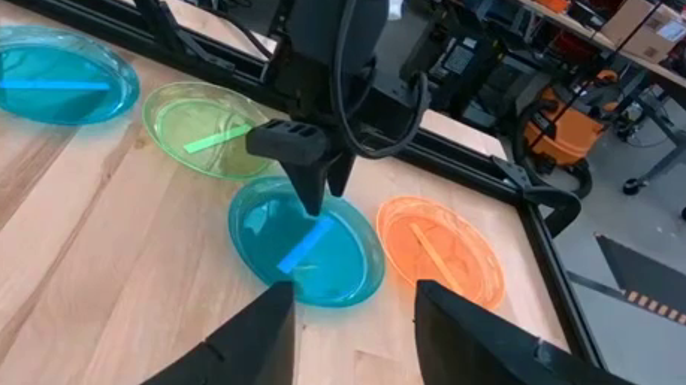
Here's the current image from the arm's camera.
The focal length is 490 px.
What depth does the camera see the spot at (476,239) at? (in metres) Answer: Its depth is about 0.583 m.
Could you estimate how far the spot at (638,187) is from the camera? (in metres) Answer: Somewhere near 3.382 m.
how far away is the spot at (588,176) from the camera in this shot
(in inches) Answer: About 124.2 in.
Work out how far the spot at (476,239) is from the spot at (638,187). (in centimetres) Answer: My estimate is 333.3 cm.
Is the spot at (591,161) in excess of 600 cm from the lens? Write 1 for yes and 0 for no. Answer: 0
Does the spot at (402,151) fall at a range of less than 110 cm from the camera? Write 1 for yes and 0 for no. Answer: 1
